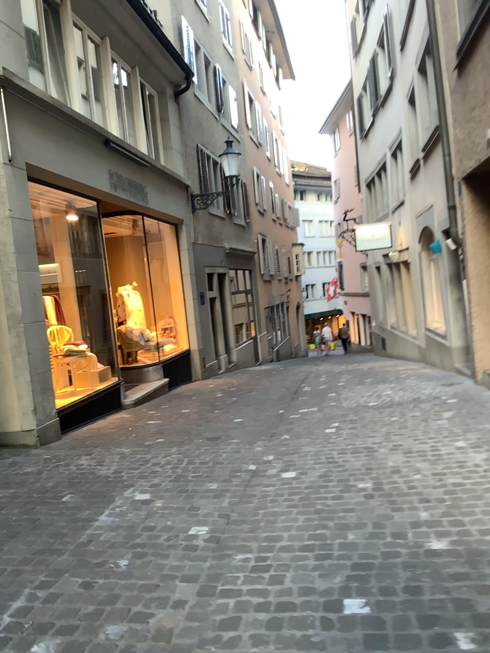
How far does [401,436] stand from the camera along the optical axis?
4617 mm

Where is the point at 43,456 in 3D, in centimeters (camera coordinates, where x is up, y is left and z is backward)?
(-123, 180, -487)

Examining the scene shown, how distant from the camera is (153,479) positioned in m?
4.10

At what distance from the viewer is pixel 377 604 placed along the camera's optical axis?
2199 millimetres

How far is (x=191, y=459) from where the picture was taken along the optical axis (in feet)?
15.1

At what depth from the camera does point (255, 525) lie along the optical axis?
123 inches

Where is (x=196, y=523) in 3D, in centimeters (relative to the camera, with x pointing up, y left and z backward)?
(-122, 28, -324)

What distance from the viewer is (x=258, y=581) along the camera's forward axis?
98.2 inches

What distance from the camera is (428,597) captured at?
221 cm

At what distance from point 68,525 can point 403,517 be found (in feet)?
6.49

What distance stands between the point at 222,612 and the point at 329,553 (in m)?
0.65

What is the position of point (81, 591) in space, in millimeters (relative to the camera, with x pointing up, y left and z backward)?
(-1272, 757, -2531)

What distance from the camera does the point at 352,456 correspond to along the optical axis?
167 inches

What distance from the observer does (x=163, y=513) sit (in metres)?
3.42
